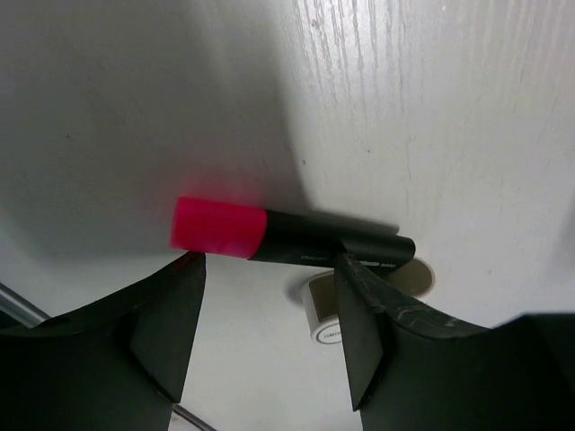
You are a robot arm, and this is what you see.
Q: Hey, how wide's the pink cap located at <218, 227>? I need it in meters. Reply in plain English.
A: Width-wise, the pink cap located at <218, 227> comes in at 0.020 m.
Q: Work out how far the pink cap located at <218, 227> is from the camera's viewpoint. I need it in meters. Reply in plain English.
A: The range from the camera to the pink cap located at <218, 227> is 0.130 m.
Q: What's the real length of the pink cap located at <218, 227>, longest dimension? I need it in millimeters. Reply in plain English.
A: Along its longest axis, the pink cap located at <218, 227> measures 33 mm.
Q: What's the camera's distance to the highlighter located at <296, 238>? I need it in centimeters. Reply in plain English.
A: In camera coordinates, the highlighter located at <296, 238> has a depth of 14.0 cm.
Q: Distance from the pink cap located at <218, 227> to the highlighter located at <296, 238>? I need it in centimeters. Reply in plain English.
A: In the real scene, the highlighter located at <296, 238> and the pink cap located at <218, 227> are separated by 3.1 cm, point to point.
